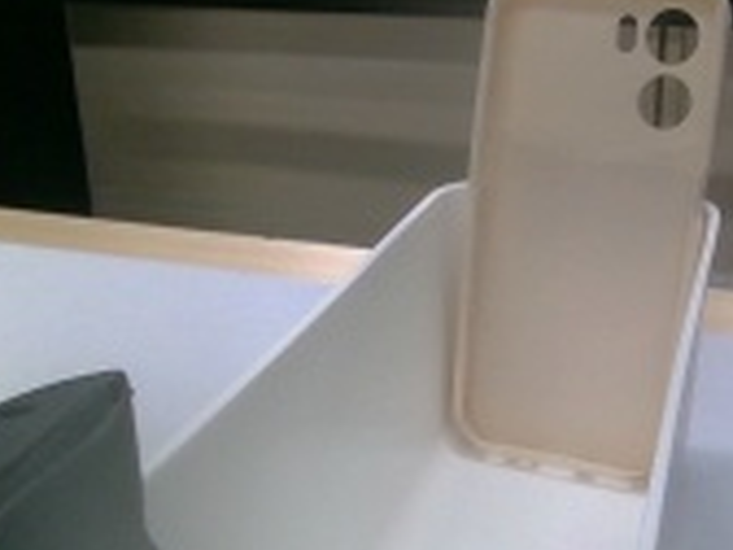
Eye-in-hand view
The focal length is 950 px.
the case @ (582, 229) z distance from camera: 32 centimetres
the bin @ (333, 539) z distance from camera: 26 centimetres
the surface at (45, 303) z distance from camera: 51 centimetres
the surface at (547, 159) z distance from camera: 32 centimetres
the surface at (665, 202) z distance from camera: 31 centimetres
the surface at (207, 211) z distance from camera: 188 centimetres
